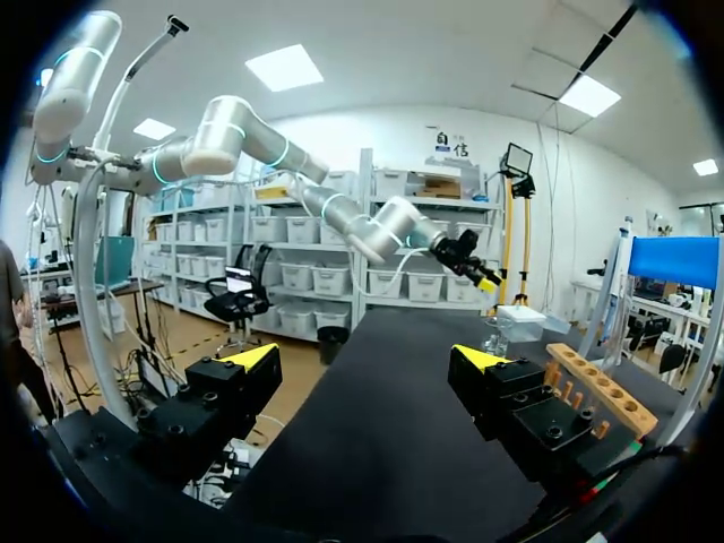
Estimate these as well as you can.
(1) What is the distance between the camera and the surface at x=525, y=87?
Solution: around 145 cm
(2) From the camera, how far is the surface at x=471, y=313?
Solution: around 206 cm
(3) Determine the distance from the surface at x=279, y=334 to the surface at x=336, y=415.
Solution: around 208 cm
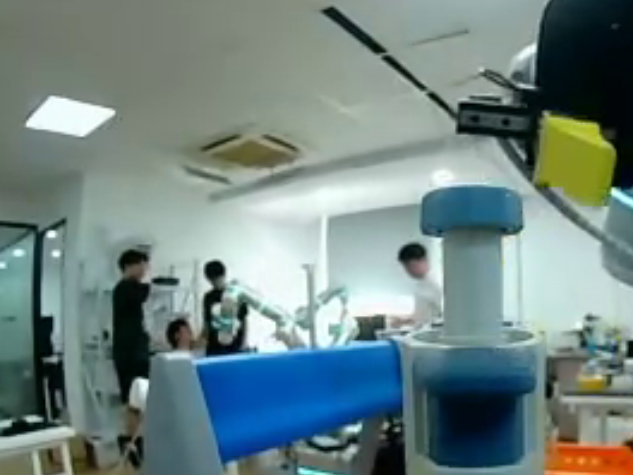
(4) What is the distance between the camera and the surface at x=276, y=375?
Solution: around 36 cm
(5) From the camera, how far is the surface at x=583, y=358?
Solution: around 357 cm
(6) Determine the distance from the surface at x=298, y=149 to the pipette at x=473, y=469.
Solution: around 464 cm
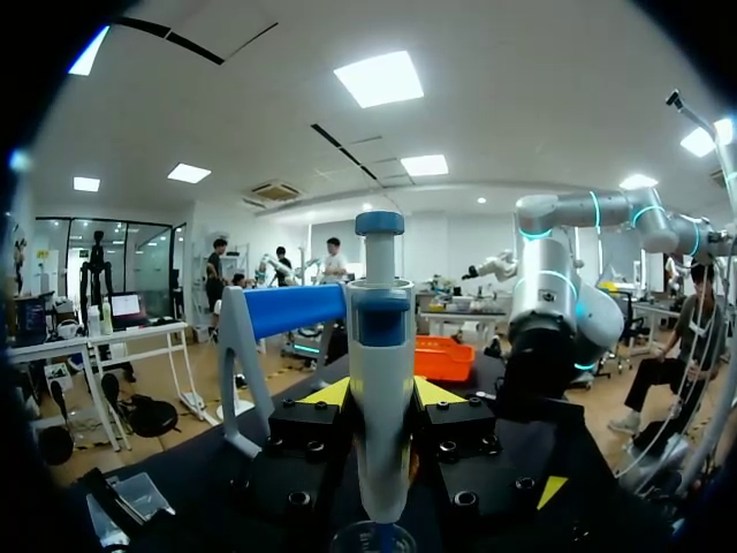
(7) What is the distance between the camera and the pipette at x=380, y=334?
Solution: around 8 cm
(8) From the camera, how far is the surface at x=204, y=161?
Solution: around 233 cm
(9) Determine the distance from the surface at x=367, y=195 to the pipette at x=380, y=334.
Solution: around 446 cm
